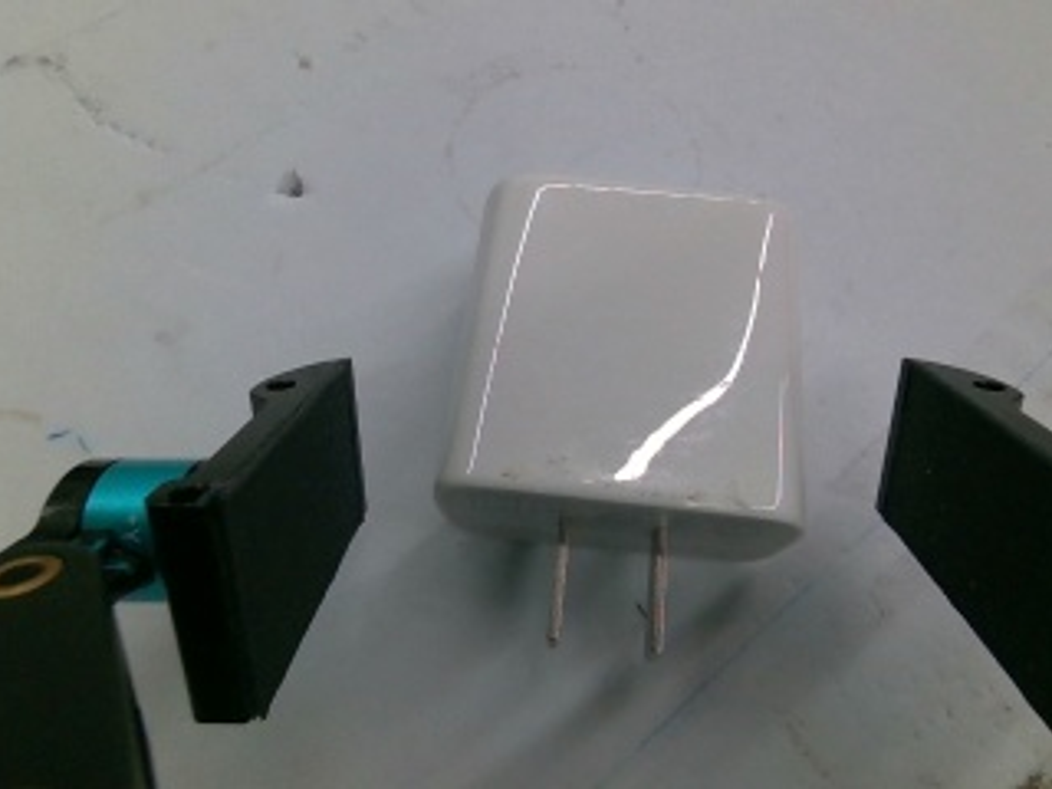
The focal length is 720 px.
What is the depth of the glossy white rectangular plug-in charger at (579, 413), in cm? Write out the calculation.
True size ~ 4.2 cm
Endpoints: (462, 400), (795, 437)
Apparent size = sqrt((795 - 462)**2 + (437 - 400)**2) = 335 px
Depth = focal length * true size / apparent size = 720 * 4.2 / 335 = 9.0 cm
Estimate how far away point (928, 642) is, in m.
0.10
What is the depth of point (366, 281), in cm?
12.8
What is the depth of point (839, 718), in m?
0.10
